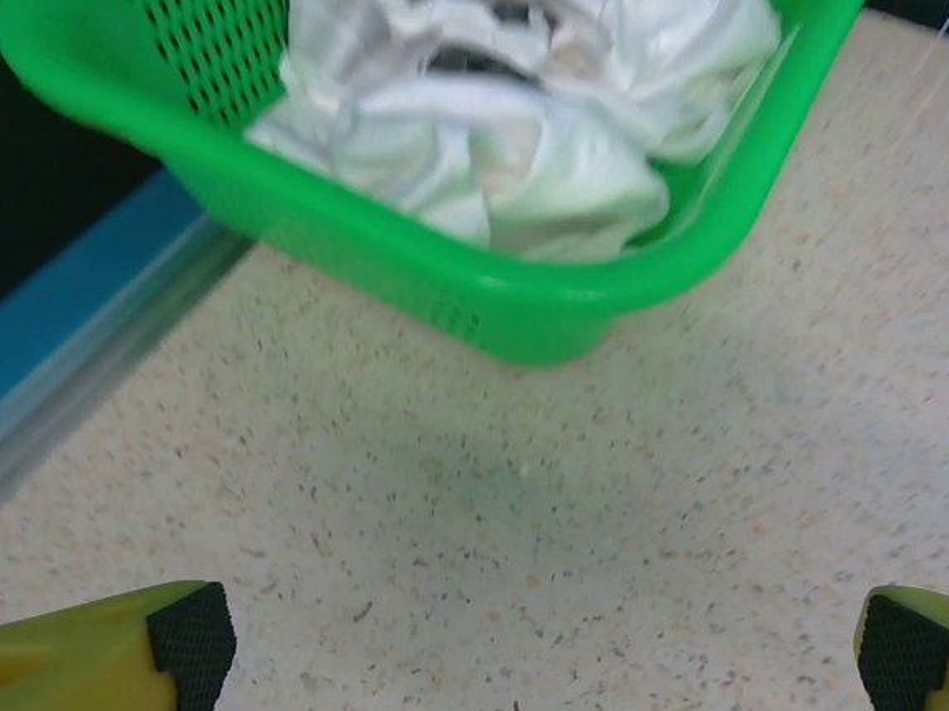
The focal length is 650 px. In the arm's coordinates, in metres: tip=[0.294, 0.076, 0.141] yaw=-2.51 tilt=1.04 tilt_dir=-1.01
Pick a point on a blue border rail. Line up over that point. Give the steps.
Blue border rail: at (100, 315)
Spot straight below the gripper: (497, 709)
Offset right in the picture ≈ -0.171 m
Offset up in the picture ≈ 0.144 m
Picture right, in the arm's axes = (cos(yaw), sin(yaw)) = (cos(-2.51), sin(-2.51)) = (-0.807, -0.590)
Picture up, in the arm's axes = (-sin(yaw), cos(yaw)) = (0.590, -0.807)
Move = offset right × picture right + offset up × picture up = -0.171 × (-0.807, -0.590) + 0.144 × (0.590, -0.807) = (0.223, -0.015) m
New position = tip + move = (0.294, 0.076) + (0.223, -0.015) = (0.517, 0.061) m
Length of the move = √(0.223² + (-0.015)²) = 0.224 m
Lined up already (within 0.02 m)? 0.224 ≥ 0.02, so no
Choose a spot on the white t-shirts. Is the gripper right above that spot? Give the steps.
White t-shirts: at (514, 103)
Spot straight below the gripper: (497, 709)
Offset right in the picture ≈ -0.004 m
Offset up in the picture ≈ 0.170 m
Picture right, in the arm's axes = (cos(yaw), sin(yaw)) = (cos(-2.51), sin(-2.51)) = (-0.807, -0.590)
Picture up, in the arm's axes = (-sin(yaw), cos(yaw)) = (0.590, -0.807)
Move = offset right × picture right + offset up × picture up = -0.004 × (-0.807, -0.590) + 0.170 × (0.590, -0.807) = (0.104, -0.135) m
New position = tip + move = (0.294, 0.076) + (0.104, -0.135) = (0.398, -0.059) m
Length of the move = √(0.104² + (-0.135)²) = 0.170 m
Lined up (within 0.02 m)? 0.170 ≥ 0.02, so no
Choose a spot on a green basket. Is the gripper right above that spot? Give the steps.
Green basket: at (497, 302)
Spot straight below the gripper: (497, 709)
Offset right in the picture ≈ -0.007 m
Offset up in the picture ≈ 0.091 m
Picture right, in the arm's axes = (cos(yaw), sin(yaw)) = (cos(-2.51), sin(-2.51)) = (-0.807, -0.590)
Picture up, in the arm's axes = (-sin(yaw), cos(yaw)) = (0.590, -0.807)
Move = offset right × picture right + offset up × picture up = -0.007 × (-0.807, -0.590) + 0.091 × (0.590, -0.807) = (0.059, -0.069) m
New position = tip + move = (0.294, 0.076) + (0.059, -0.069) = (0.353, 0.007) m
Length of the move = √(0.059² + (-0.069)²) = 0.091 m
Lined up (within 0.02 m)? 0.091 ≥ 0.02, so no
